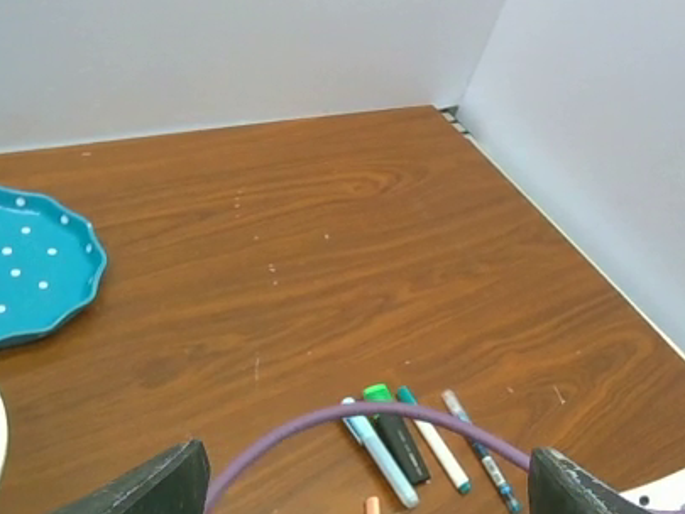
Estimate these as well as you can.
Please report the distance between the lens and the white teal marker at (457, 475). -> 62.4 centimetres
